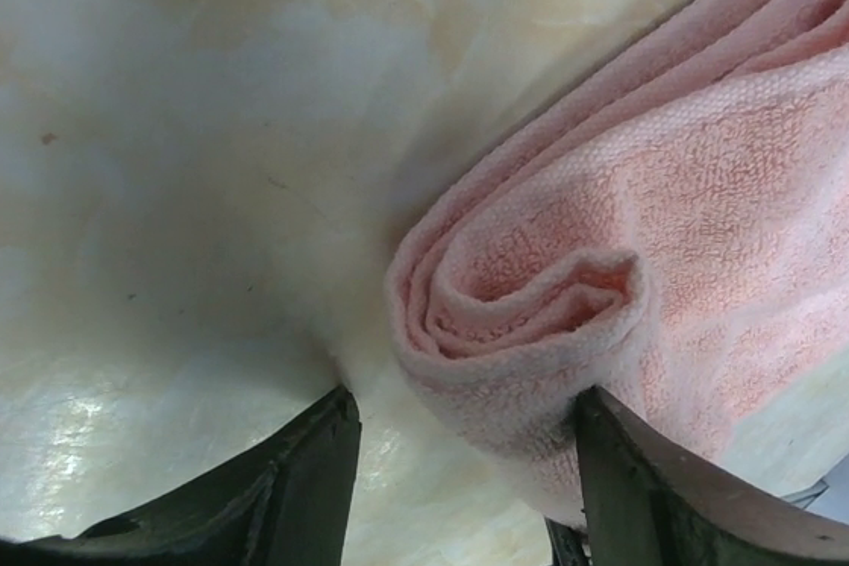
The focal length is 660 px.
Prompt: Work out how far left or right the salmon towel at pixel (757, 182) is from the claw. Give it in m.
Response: For the salmon towel at pixel (757, 182): 0.064m to the right.

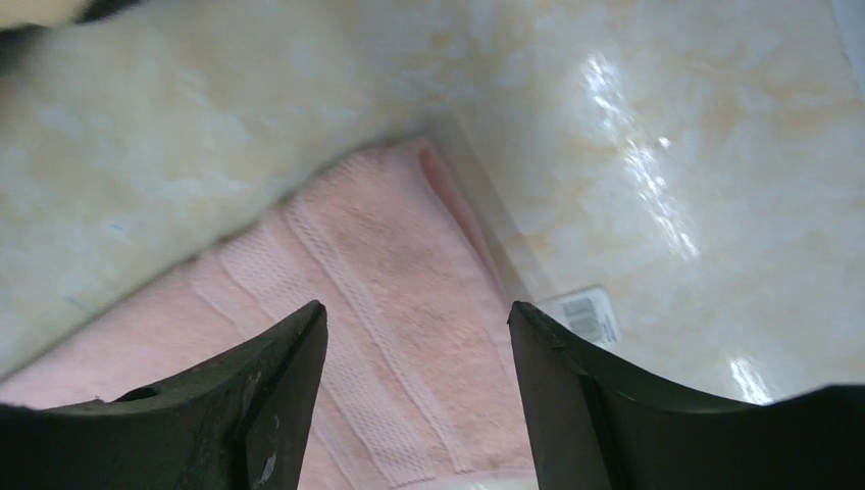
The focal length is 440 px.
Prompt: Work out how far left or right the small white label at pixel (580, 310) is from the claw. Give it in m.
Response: For the small white label at pixel (580, 310): 0.071m to the right.

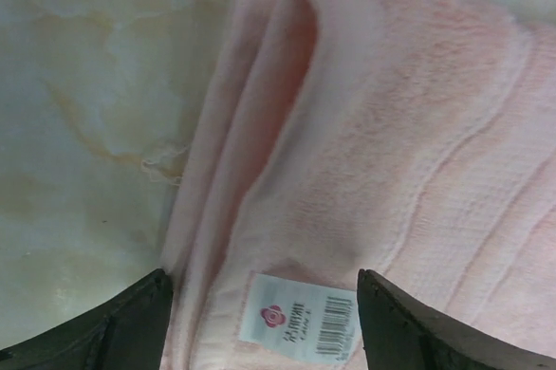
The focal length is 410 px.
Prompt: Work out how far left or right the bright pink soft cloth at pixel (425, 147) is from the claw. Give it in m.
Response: For the bright pink soft cloth at pixel (425, 147): 0.058m to the right.

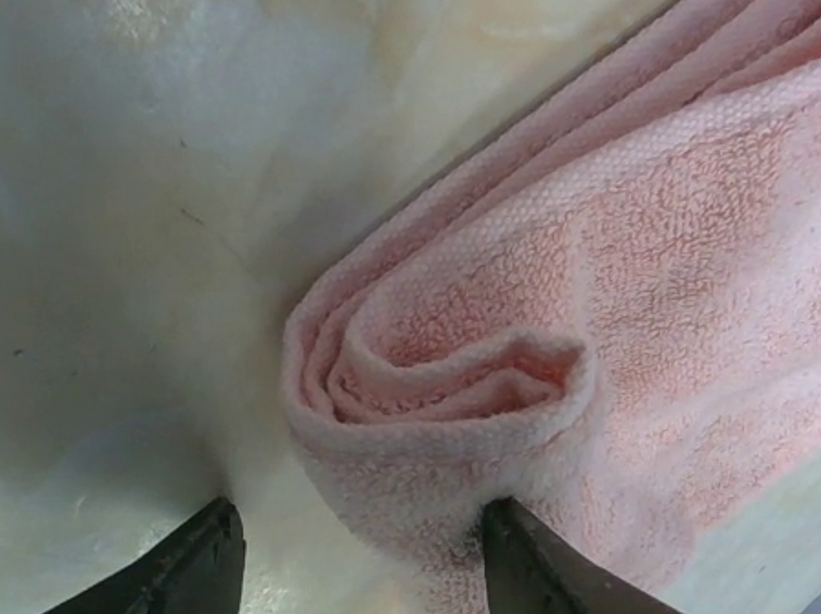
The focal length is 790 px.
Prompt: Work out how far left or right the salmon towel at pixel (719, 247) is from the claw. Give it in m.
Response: For the salmon towel at pixel (719, 247): 0.069m to the right.

